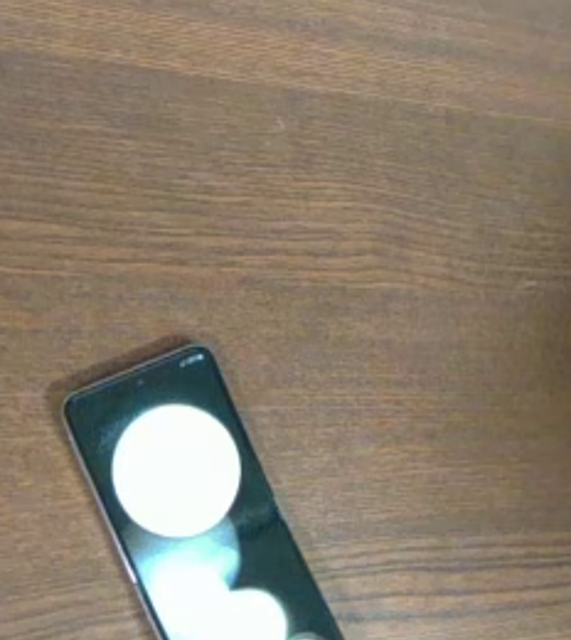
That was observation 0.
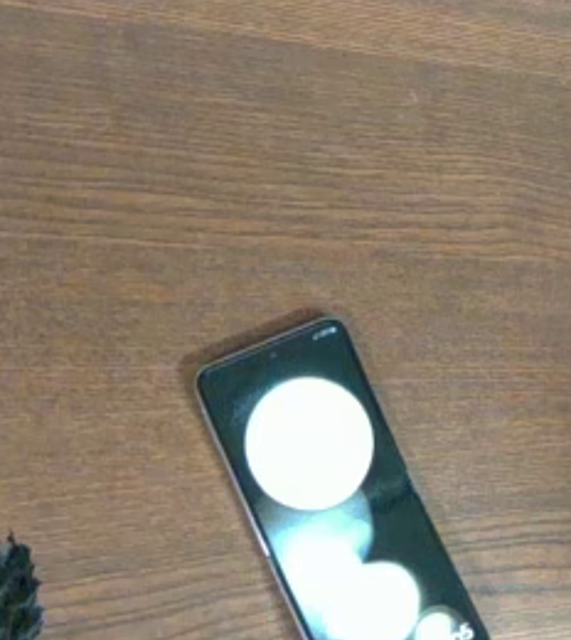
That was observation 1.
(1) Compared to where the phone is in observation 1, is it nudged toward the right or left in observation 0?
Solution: left
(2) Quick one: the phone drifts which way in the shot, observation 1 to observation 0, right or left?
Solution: left
